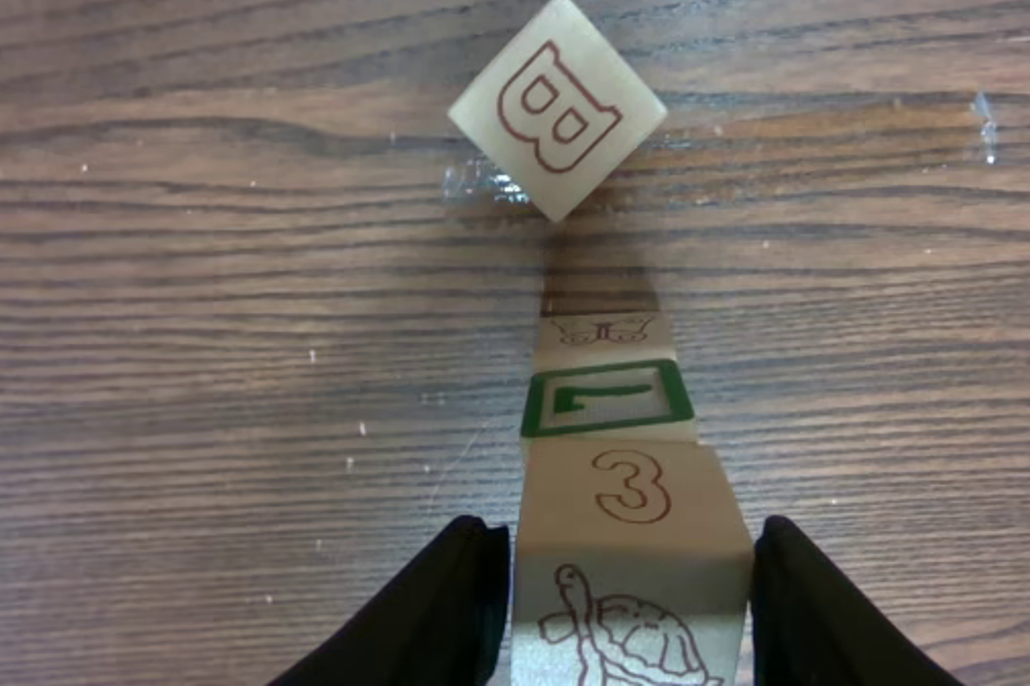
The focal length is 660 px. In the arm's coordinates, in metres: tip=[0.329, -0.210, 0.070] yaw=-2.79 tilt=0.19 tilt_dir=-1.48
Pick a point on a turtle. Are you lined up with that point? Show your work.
Turtle: at (638, 652)
Where the gripper would land: (600, 554)
Offset right in the image ≈ 0.004 m
Offset up in the image ≈ -0.006 m
Image right, in the arm's axes = (cos(yaw), sin(yaw)) = (cos(-2.79), sin(-2.79)) = (-0.939, -0.344)
Image up, in the arm's axes = (-sin(yaw), cos(yaw)) = (0.344, -0.939)
Move = offset right × image right + offset up × image up = 0.004 × (-0.939, -0.344) + (-0.006) × (0.344, -0.939) = (-0.006, 0.004) m
Target = tip + move = (0.329, -0.210) + (-0.006, 0.004) = (0.323, -0.206) m
Distance to move = √((-0.006)² + 0.004²) = 0.007 m
Lined up (within 0.02 m)? 0.007 < 0.02, so yes
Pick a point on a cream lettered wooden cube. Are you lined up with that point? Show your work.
Cream lettered wooden cube: at (556, 108)
Where the gripper would land: (600, 554)
Offset right in the image ≈ -0.007 m
Offset up in the image ≈ 0.063 m
Image right, in the arm's axes = (cos(yaw), sin(yaw)) = (cos(-2.79), sin(-2.79)) = (-0.939, -0.344)
Image up, in the arm's axes = (-sin(yaw), cos(yaw)) = (0.344, -0.939)
Move = offset right × image right + offset up × image up = -0.007 × (-0.939, -0.344) + 0.063 × (0.344, -0.939) = (0.028, -0.057) m
Target = tip + move = (0.329, -0.210) + (0.028, -0.057) = (0.357, -0.267) m
Distance to move = √(0.028² + (-0.057)²) = 0.064 m
Lined up (within 0.02 m)? 0.064 ≥ 0.02, so no
